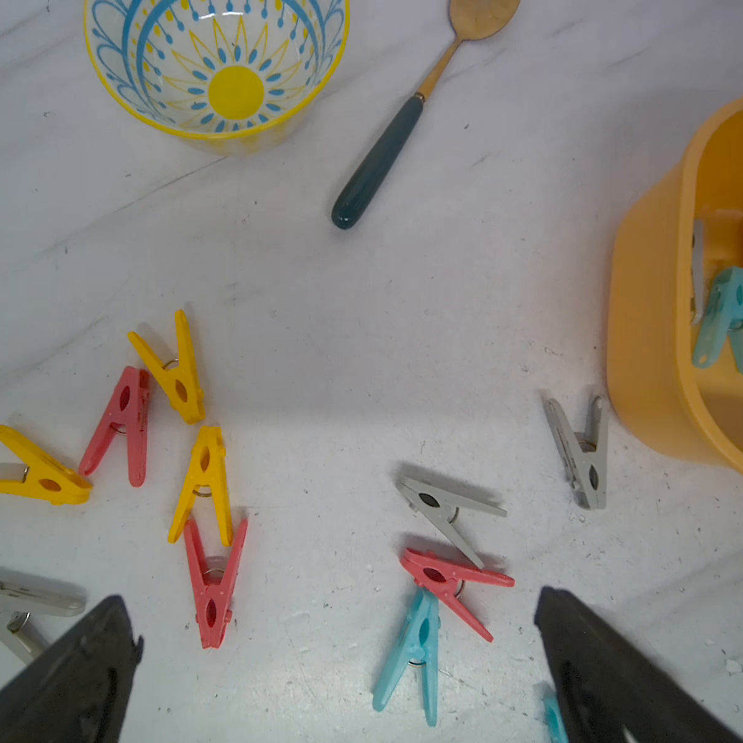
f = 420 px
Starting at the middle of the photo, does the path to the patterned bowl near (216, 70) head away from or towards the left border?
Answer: towards
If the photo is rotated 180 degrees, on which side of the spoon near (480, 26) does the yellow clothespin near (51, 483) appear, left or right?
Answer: right
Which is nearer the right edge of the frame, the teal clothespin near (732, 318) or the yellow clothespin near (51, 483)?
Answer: the teal clothespin
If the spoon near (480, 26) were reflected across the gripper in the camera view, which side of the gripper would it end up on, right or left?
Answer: left
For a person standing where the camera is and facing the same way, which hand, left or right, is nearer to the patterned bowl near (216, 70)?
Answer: left
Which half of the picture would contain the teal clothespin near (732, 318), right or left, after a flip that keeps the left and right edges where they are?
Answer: right
